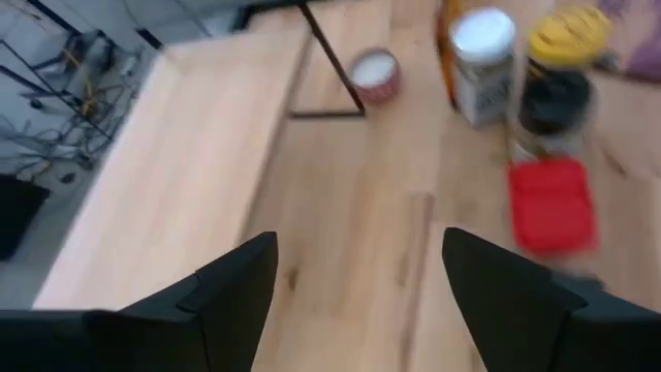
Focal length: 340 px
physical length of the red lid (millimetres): 65
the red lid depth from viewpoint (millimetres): 221
